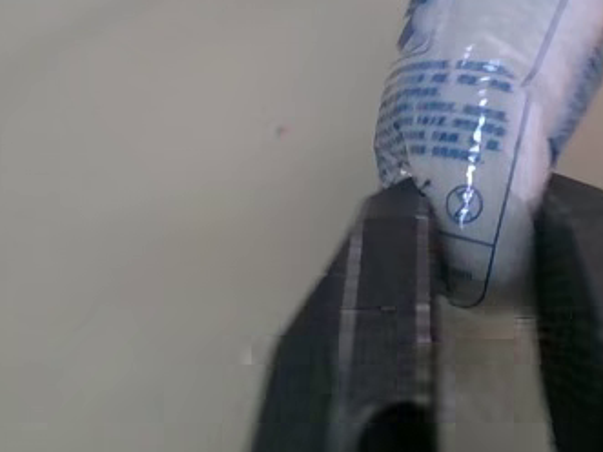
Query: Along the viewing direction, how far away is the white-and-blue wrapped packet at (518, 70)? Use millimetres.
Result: 86 millimetres
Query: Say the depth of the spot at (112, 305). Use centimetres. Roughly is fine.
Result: 12 centimetres
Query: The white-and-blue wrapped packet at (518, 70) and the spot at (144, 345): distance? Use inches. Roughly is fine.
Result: 3 inches
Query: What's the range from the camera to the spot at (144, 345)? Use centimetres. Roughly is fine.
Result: 12 centimetres
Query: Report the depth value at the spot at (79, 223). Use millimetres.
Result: 129 millimetres
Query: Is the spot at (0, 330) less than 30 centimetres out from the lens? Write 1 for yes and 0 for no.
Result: 1
